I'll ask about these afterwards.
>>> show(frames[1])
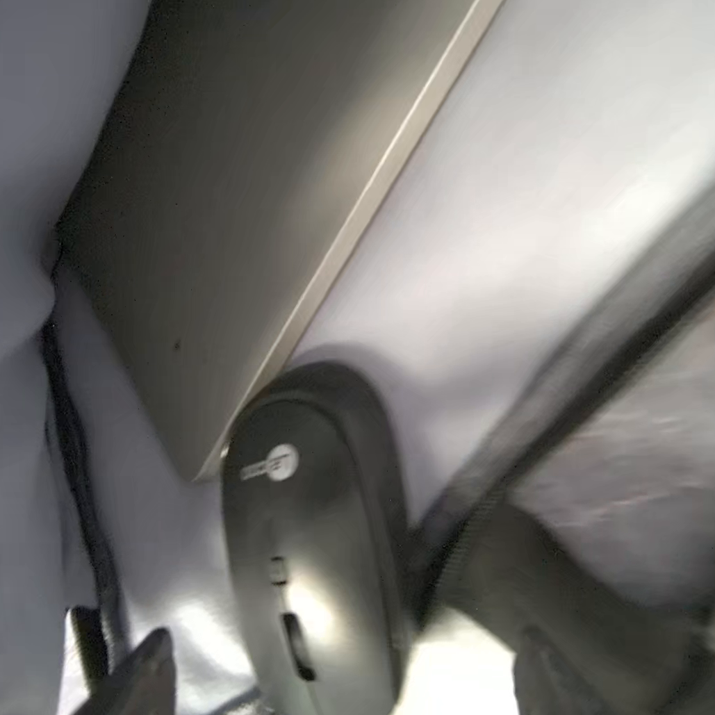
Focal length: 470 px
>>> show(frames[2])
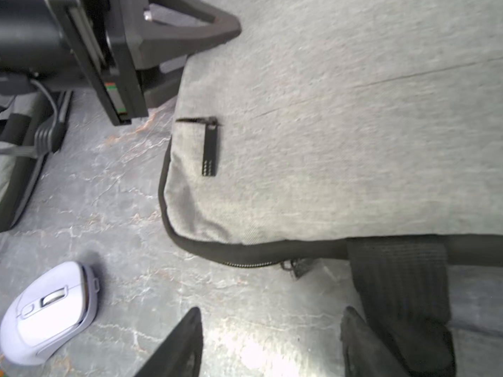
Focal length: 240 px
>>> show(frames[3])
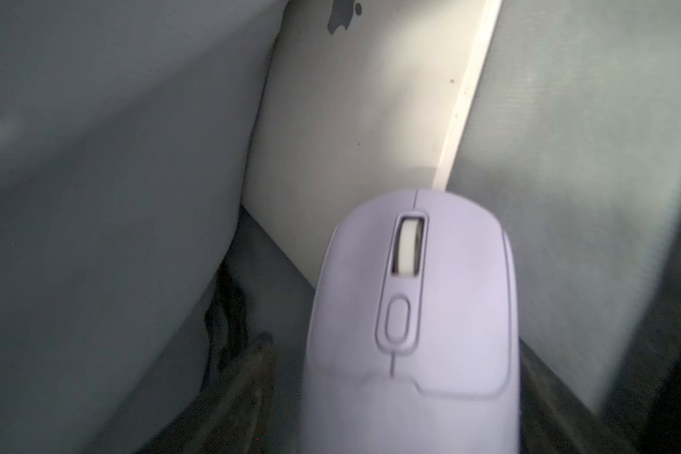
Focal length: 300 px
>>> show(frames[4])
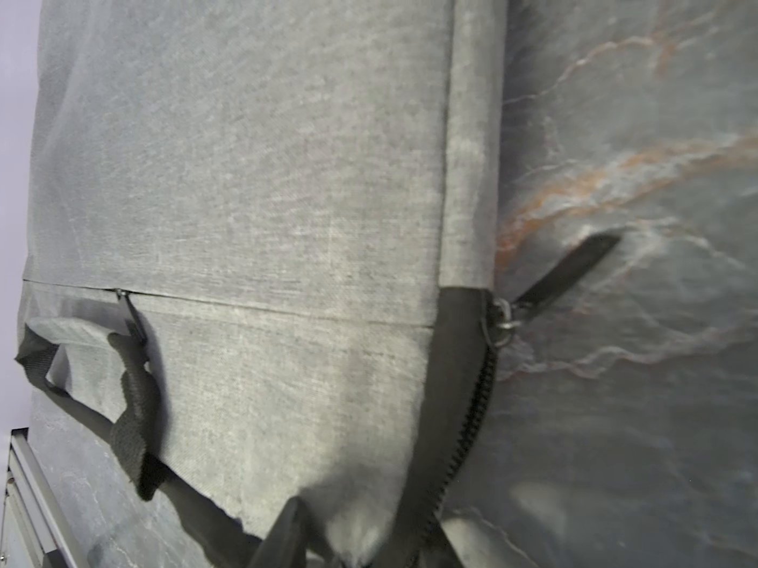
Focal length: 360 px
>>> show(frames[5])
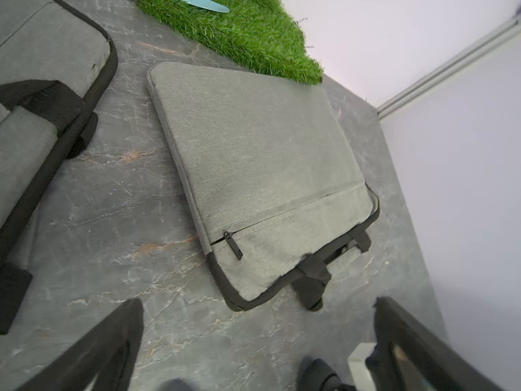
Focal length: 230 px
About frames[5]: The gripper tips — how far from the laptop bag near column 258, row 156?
~0.243 m
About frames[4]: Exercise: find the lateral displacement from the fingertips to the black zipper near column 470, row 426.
Right by 0.031 m
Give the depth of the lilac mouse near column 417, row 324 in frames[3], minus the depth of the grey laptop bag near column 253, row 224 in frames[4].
-0.031 m
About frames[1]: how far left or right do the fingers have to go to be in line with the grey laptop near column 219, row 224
Left by 0.042 m
